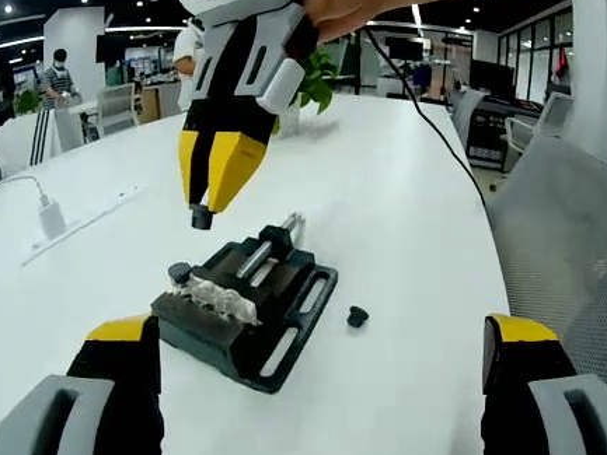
distance between point x=192, y=46 and the small dark cap at x=181, y=272:
178.2 centimetres
distance from point x=156, y=160 to point x=484, y=165:
299.9 centimetres
point x=156, y=160 rearward offset from point x=463, y=423:
49.8 centimetres
point x=335, y=186 camera distance:
51.0 centimetres
